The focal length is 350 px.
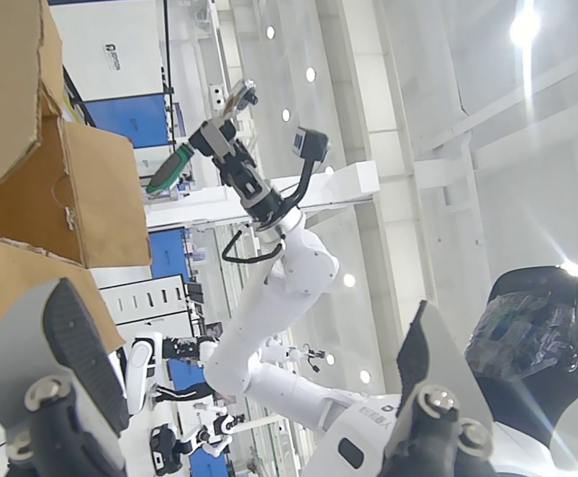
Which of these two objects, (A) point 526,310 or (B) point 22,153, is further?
(A) point 526,310

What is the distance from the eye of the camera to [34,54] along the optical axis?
0.499 feet

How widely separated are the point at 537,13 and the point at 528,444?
4575mm

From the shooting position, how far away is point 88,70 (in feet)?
10.853

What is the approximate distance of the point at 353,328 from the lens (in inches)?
237.69

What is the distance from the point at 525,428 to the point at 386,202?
5197mm

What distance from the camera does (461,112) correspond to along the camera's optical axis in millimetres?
4721

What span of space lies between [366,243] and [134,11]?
446.8 cm

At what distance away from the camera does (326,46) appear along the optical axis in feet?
19.388

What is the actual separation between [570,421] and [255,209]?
435.8 centimetres

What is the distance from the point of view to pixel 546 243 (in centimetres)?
391.0

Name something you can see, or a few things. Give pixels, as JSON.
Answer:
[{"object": "wrench", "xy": [173, 168]}]

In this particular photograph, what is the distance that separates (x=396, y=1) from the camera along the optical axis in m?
5.296

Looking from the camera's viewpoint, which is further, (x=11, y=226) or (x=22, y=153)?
(x=11, y=226)

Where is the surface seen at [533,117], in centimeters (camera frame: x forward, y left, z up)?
(399.5, -258.4, 128.1)

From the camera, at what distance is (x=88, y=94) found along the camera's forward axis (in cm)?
365.8

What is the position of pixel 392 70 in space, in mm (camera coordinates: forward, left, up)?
(5470, -1482, 2419)

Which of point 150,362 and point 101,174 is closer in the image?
point 101,174
